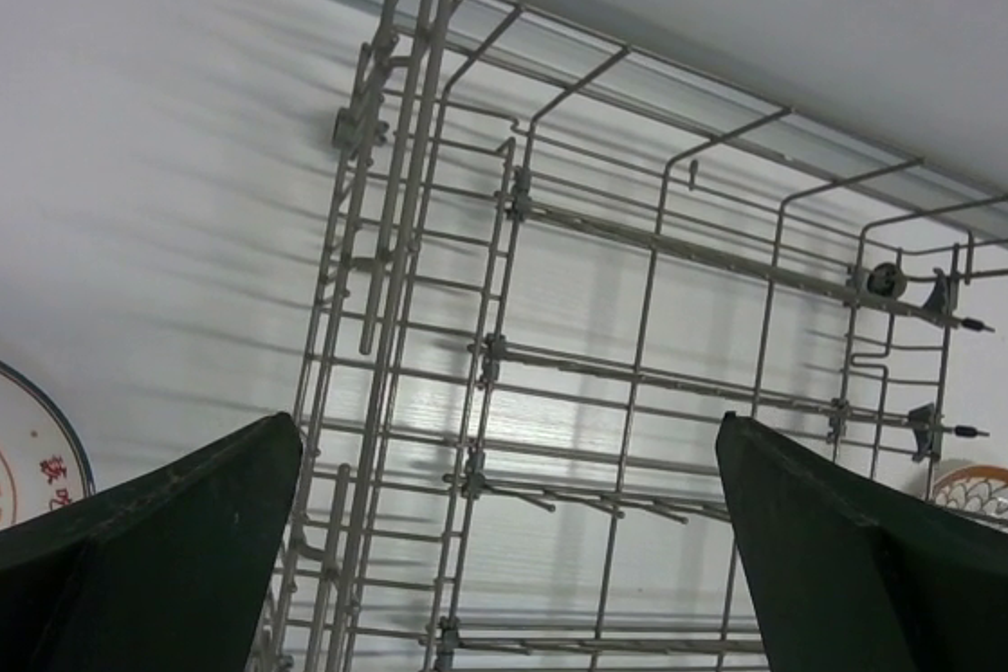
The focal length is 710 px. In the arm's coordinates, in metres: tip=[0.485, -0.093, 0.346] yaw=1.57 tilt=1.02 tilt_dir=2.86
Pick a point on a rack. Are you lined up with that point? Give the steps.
Rack: pixel (592, 249)
Where the gripper would land, going straight down: (314, 414)
Gap right in the picture ≈ 0.198 m
Gap up in the picture ≈ 0.119 m
Picture right, in the arm's axes = (cos(yaw), sin(yaw)) = (cos(1.57), sin(1.57)) = (0.001, 1.000)
Picture up, in the arm's axes = (-sin(yaw), cos(yaw)) = (-1.000, 0.001)
Move = gap right * picture right + gap up * picture up = 0.198 * (0.001, 1.000) + 0.119 * (-1.000, 0.001) = (-0.119, 0.198) m
Goal = tip + move = (0.485, -0.093) + (-0.119, 0.198) = (0.366, 0.105) m
Distance to move = sqrt((-0.119)^2 + 0.198^2) = 0.231 m
Lined up (within 0.02 m)? 0.231 >= 0.02, so no
